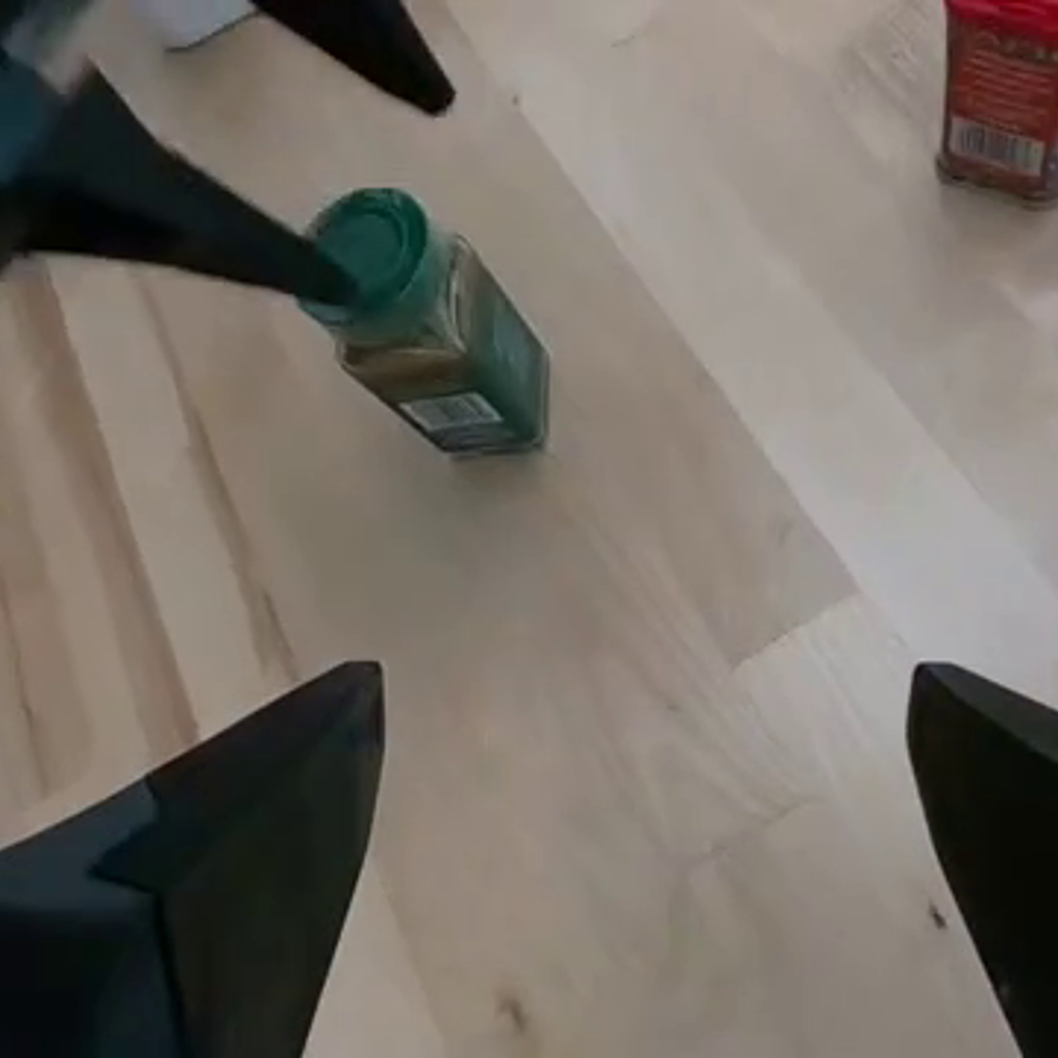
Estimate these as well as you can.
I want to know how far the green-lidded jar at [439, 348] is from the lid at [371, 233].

0.037 m.

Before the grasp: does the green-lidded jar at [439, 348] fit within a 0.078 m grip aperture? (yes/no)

Yes.

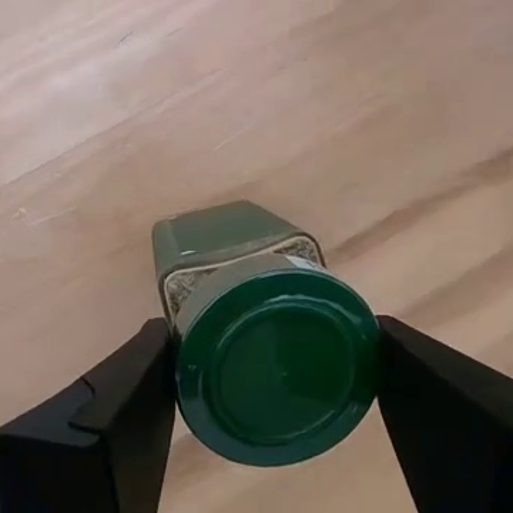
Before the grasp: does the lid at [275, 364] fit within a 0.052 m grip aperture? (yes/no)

Yes.

